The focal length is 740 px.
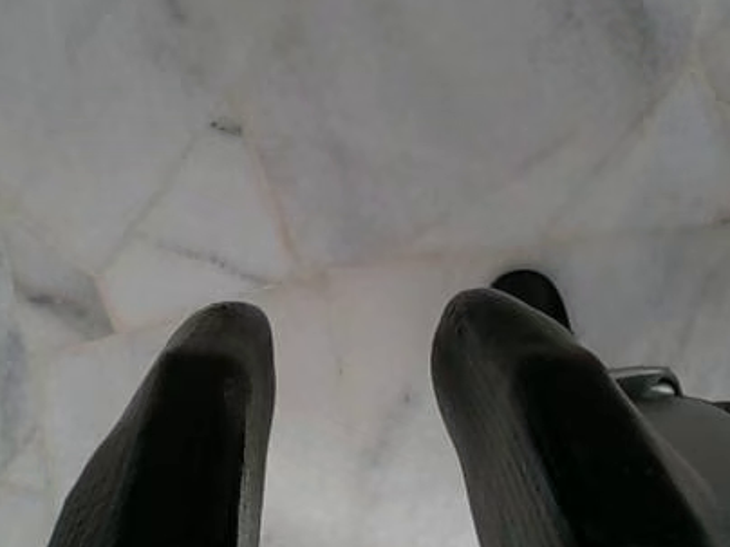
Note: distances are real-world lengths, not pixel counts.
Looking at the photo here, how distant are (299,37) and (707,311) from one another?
44.3cm

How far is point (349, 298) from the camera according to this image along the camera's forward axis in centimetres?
69.0

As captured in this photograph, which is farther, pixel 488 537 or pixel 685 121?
pixel 685 121

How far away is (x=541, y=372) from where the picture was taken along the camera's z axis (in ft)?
0.243

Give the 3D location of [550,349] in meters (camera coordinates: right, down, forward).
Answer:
(0.019, 0.008, 0.079)

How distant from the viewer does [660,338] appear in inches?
25.79

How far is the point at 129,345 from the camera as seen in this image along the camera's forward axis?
0.725 meters

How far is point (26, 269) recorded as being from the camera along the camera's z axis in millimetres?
743

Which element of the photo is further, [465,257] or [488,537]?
[465,257]

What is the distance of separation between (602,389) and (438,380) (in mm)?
34

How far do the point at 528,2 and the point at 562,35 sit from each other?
0.043 metres

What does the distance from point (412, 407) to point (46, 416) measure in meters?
0.388

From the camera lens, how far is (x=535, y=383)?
73mm

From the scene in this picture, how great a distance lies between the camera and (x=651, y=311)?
0.655 meters

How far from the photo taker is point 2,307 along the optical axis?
0.749 m

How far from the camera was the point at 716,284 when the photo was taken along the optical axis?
65.0cm

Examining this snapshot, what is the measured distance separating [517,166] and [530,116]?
4.6cm

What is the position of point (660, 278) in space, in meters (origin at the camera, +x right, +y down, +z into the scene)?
(0.255, 0.005, 0.654)

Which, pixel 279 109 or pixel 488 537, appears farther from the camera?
pixel 279 109

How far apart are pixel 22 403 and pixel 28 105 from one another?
0.319 m

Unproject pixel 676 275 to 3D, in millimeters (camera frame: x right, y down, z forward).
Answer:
(268, 2, 652)
